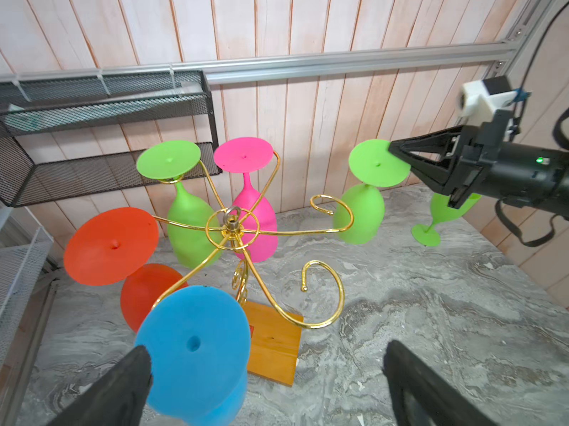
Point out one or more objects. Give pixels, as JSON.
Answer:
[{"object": "wine glass rack", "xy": [231, 224]}, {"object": "light-green wine glass", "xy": [361, 217]}]

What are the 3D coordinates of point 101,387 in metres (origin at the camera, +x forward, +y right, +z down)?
(0.066, -0.055, 0.049)

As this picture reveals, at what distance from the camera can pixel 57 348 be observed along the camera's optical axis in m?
0.432

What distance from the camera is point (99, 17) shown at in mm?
358

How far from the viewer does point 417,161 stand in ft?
1.015

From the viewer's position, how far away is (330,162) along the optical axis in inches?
27.97

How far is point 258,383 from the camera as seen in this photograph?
427mm

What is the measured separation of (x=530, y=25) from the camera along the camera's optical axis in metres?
0.603

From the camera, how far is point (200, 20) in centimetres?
40.9

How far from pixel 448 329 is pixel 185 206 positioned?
22.78 inches

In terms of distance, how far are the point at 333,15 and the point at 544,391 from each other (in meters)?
0.764

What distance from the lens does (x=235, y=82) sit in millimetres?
491

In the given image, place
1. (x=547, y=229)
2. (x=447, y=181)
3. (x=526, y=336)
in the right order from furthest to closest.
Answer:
(x=547, y=229)
(x=526, y=336)
(x=447, y=181)

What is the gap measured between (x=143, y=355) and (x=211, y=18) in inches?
19.57

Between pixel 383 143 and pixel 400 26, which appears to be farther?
pixel 400 26

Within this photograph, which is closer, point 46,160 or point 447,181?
point 447,181

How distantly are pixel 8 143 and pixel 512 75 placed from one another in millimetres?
1083

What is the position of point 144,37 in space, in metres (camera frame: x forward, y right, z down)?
(0.393, -0.236, -0.277)
